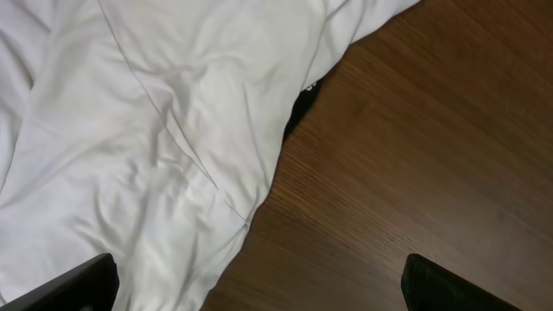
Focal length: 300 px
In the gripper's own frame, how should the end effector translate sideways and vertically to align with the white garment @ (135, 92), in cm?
To line the gripper up with the white garment @ (135, 92) in its own frame, it should move 7.0 centimetres left and 3.6 centimetres up.

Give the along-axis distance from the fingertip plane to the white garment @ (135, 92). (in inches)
The gripper's remaining advance to be level with the white garment @ (135, 92) is 3.7 inches.

